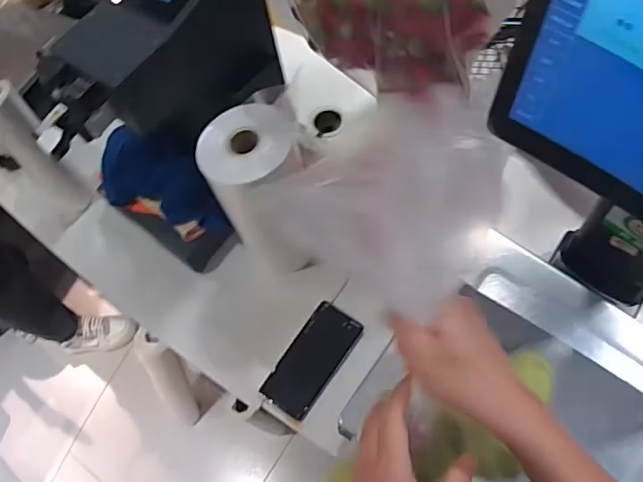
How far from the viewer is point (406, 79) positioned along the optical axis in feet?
1.907

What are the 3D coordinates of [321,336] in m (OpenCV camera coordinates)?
(0.000, 0.129, 0.740)

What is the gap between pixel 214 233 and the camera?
797 mm

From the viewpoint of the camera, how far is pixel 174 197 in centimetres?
77.6

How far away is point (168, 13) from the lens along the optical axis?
1.838 ft

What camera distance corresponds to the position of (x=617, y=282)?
2.112 feet

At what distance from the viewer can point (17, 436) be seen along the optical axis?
131.8 cm

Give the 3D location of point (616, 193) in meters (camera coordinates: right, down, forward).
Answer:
(0.242, -0.047, 0.413)

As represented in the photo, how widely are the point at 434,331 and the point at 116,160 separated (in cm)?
60.9

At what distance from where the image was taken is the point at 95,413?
1392 mm

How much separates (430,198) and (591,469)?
0.705 feet

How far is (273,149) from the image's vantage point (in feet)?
1.994

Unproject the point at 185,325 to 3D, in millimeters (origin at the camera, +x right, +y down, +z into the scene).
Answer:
(-205, 120, 804)

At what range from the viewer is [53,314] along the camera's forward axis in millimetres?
1373
